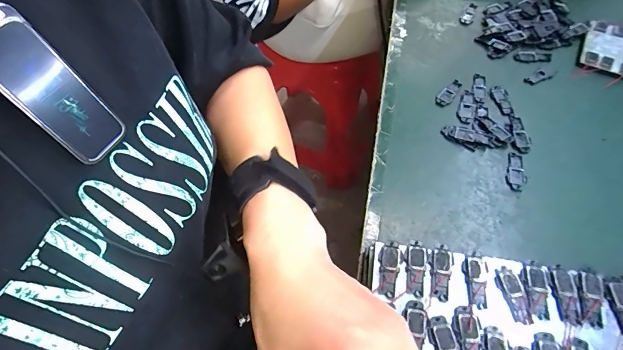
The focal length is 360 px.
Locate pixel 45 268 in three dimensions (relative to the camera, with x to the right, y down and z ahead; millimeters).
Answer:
(-115, 41, 154)

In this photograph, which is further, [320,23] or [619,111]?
[320,23]

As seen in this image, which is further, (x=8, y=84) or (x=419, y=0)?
(x=419, y=0)

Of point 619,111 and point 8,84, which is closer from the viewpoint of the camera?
point 8,84

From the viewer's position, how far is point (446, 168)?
33.9cm

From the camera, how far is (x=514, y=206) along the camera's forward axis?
31.5 centimetres

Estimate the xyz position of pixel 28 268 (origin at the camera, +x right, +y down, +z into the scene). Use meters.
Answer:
(-0.118, 0.039, 0.148)

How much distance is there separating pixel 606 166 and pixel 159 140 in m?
0.393

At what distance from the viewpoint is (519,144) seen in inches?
13.51

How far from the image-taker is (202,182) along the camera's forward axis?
22.3cm

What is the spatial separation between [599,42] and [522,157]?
198mm

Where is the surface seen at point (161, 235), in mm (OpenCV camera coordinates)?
(-84, 34, 199)

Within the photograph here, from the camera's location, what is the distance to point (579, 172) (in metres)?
0.335

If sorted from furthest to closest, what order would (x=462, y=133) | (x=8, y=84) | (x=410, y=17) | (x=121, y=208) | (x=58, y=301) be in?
(x=410, y=17)
(x=462, y=133)
(x=121, y=208)
(x=58, y=301)
(x=8, y=84)

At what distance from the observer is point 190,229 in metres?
0.220

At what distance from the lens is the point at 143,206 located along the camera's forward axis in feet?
0.621

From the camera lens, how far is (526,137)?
34.4 centimetres

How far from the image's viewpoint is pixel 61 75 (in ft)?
0.486

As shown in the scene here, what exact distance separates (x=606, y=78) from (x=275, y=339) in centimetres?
43.1

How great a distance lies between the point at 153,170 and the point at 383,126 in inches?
9.40

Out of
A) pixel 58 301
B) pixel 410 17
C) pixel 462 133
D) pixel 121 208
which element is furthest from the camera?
pixel 410 17

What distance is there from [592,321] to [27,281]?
0.320m

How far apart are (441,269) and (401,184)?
9.9 cm
